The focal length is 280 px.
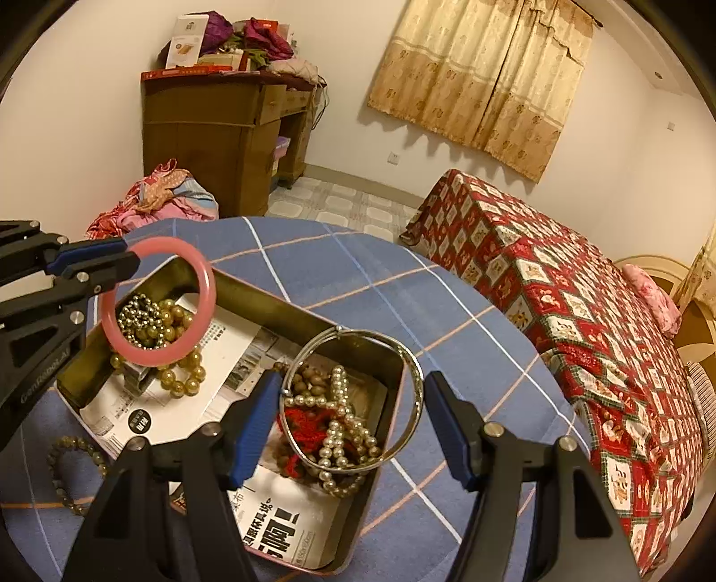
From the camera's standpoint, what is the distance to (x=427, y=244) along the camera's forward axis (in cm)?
128.8

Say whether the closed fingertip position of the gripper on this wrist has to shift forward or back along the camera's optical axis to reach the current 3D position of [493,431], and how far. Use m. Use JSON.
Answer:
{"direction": "back", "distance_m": 0.062}

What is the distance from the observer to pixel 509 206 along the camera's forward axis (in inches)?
36.13

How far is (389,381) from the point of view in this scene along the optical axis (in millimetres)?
200

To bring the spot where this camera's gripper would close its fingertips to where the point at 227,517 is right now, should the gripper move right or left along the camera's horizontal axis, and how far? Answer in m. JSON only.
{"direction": "left", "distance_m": 0.027}

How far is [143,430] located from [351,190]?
220.2cm

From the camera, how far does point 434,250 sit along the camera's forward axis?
113.7 centimetres

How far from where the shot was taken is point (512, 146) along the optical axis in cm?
158.3

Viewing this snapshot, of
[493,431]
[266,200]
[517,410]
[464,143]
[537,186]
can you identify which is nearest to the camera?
[493,431]

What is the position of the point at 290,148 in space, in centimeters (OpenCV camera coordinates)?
(-40.0, -105.7, 161.0)

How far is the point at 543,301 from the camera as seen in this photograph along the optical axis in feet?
1.446

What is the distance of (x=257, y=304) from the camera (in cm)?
20.3

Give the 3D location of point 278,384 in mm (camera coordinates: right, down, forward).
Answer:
(-29, 32, 106)

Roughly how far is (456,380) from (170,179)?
1.151 meters

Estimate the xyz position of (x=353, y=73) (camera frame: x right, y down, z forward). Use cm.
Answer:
(2.9, -168.2, 146.0)

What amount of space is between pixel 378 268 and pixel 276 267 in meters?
0.117

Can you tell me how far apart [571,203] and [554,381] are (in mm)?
2616

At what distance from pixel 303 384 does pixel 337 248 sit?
0.626ft

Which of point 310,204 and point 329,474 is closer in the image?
point 329,474

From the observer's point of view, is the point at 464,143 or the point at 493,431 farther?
the point at 464,143

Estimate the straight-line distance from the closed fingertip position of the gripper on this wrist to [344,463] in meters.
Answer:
0.053

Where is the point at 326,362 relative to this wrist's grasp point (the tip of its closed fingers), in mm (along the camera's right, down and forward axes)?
(-20, 9, 86)

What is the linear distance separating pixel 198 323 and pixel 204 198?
1.075 meters

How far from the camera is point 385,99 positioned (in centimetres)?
153.9

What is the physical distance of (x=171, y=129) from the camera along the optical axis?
31.36 inches

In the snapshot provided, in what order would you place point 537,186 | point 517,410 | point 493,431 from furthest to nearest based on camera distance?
1. point 537,186
2. point 517,410
3. point 493,431

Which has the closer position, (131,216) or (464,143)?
(131,216)
